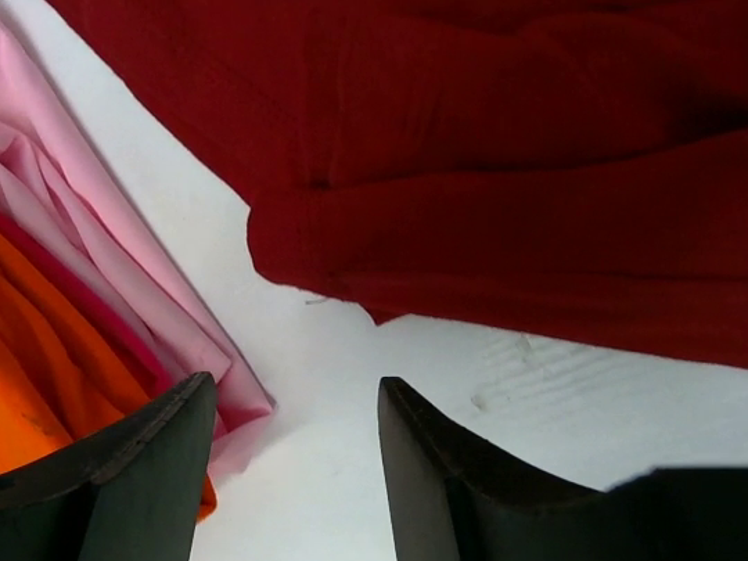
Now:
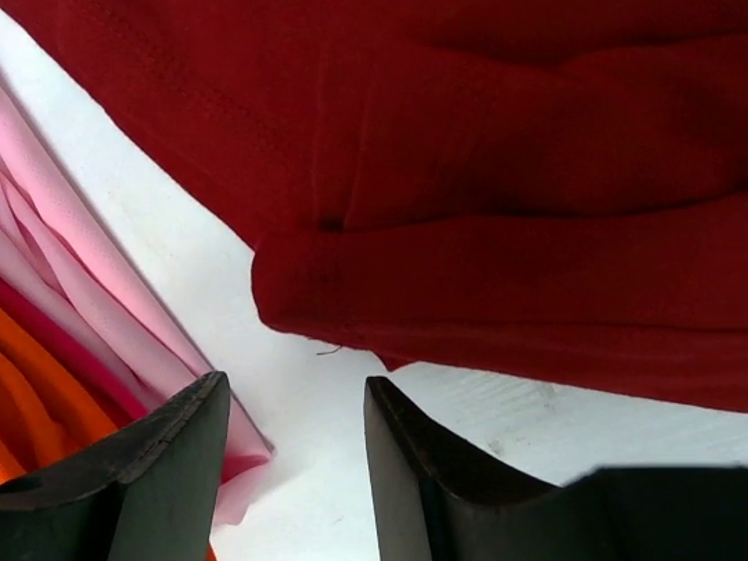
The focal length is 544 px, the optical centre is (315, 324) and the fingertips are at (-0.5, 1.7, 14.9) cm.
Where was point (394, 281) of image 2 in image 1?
[371, 231]
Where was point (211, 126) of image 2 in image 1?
[218, 96]
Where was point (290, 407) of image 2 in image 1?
[289, 363]
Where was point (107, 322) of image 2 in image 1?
[124, 278]
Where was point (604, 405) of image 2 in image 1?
[578, 358]
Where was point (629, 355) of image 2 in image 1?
[591, 302]
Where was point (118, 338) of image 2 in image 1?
[133, 293]
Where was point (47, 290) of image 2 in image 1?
[72, 249]
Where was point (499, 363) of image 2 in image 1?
[476, 314]
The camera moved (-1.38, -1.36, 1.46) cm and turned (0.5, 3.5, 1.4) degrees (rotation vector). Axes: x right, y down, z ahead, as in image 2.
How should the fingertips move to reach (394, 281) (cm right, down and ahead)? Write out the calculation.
In image 1: (371, 231)
Lens distortion: small
Without the rotation = (371, 231) rotated by (-0.5, -3.5, -1.4) degrees = (335, 235)
Parallax in x = 335 − 394 = -59 px
Pixels from centre = 335 − 315 = 20 px
Depth = (focal length × move right − pixels from centre × move ahead) / parallax = (544 × (-1.38) − 20 × 1.46) / (-59) = (-750.72 − 29.2) / (-59) = -779.92 / (-59) = 13.2 cm
Right of the camera = (x − centre x) × depth / focal length = (394 − 315) × 13.2 / 544 = 1.9 cm
Down from the camera = (y − centre y) × depth / focal length = (281 − 324) × 13.2 / 544 = -1.0 cm
From the fingertips = (right, down, depth) − fingertips = (1.9, -1.0, 13.2) − (-0.5, 1.7, 14.9) = (2.4, -2.7, -1.7) cm
Between the fingers? no
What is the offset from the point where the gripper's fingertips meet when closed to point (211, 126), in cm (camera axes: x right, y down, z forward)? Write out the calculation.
In image 1: (218, 96)
Lens distortion: small
Without the rotation = (218, 96) rotated by (-0.5, -3.5, -1.4) degrees = (178, 101)
Parallax in x = 178 − 211 = -33 px
Pixels from centre = 178 − 315 = -137 px
Depth = (focal length × move right − pixels from centre × move ahead) / parallax = (544 × (-1.38) − (-137) × 1.46) / (-33) = (-750.72 − (-200.02)) / (-33) = -550.7 / (-33) = 16.7 cm
Right of the camera = (x − centre x) × depth / focal length = (211 − 315) × 16.7 / 544 = -3.2 cm
Down from the camera = (y − centre y) × depth / focal length = (126 − 324) × 16.7 / 544 = -6.1 cm
From the fingertips = (right, down, depth) − fingertips = (-3.2, -6.1, 16.7) − (-0.5, 1.7, 14.9) = (-2.7, -7.8, 1.8) cm
Between the fingers? no
